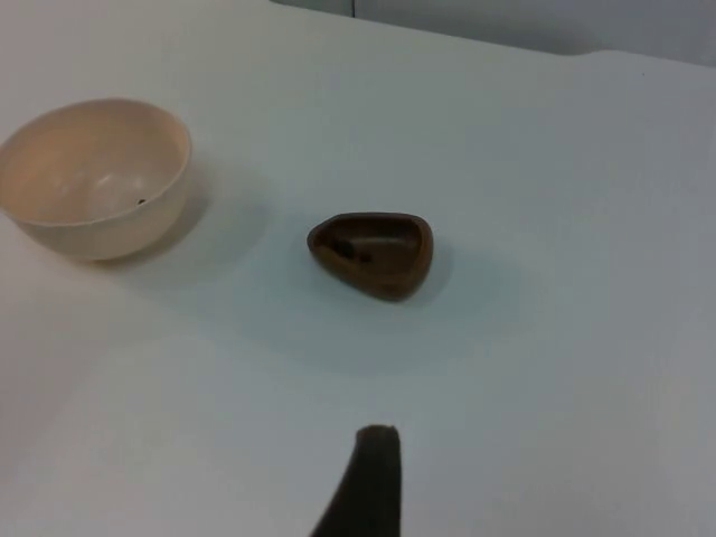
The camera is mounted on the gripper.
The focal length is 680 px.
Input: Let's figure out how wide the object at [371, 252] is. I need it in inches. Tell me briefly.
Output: My estimate is 3.4 inches.
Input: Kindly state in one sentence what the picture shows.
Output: The picture shows a pale round bowl and a small dark brown hollow object on a white surface, with a dark shape intruding at the bottom edge.
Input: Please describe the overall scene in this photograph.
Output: A pale, round bowl and a smaller, dark brown hollow object with a tapered end rest on a plain white surface. The bowl stands at the left, while the brown object lies near the centre. A dark shape, probably part of the gripper, protrudes from the bottom edge.
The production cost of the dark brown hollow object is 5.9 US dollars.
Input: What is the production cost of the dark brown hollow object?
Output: The production cost of the dark brown hollow object is 5.9 US dollars.
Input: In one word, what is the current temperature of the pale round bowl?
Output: Unknown
